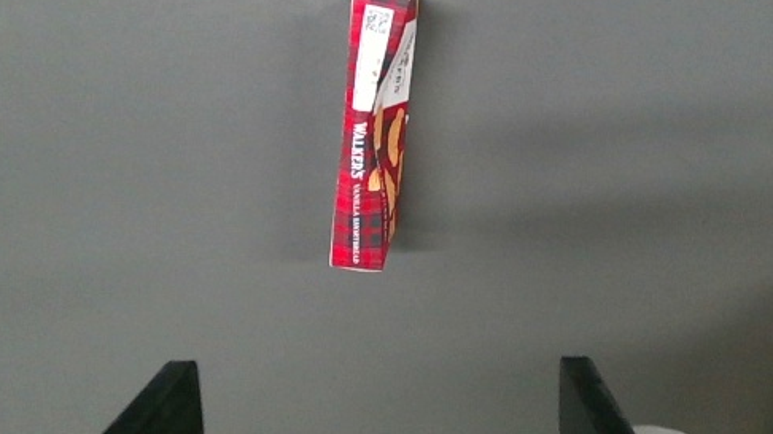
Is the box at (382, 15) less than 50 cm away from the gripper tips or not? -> Yes.
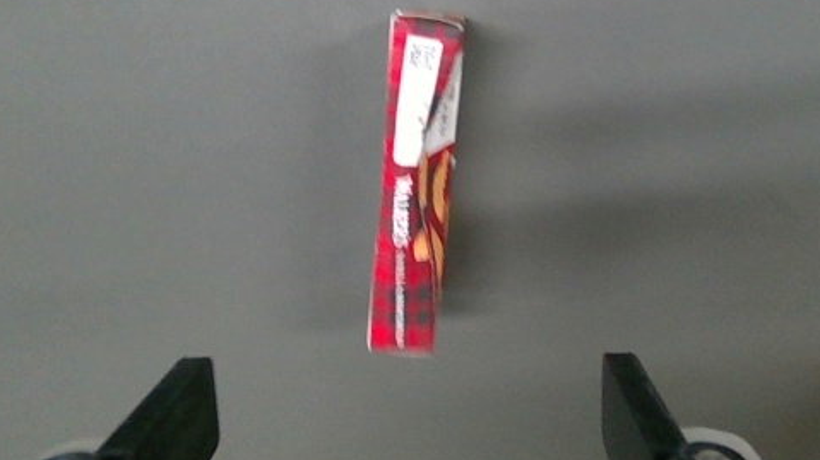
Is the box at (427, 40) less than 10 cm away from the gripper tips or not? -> No.
